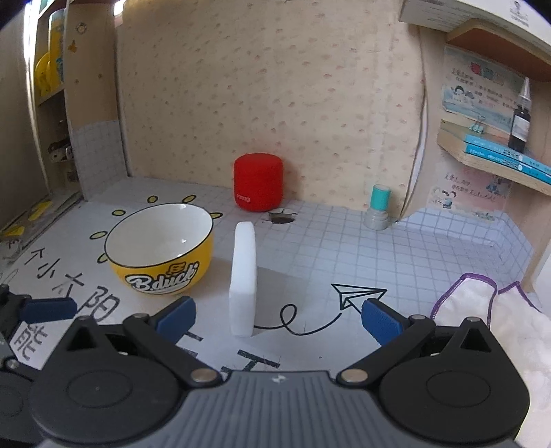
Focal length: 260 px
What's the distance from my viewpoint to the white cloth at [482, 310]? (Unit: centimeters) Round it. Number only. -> 21
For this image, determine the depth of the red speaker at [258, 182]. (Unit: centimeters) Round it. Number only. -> 38
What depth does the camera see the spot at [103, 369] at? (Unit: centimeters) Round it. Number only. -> 5
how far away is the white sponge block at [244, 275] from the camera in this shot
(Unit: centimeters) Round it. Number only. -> 20
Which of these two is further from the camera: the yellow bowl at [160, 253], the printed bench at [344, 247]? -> printed bench
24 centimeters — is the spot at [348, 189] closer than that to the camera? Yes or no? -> No
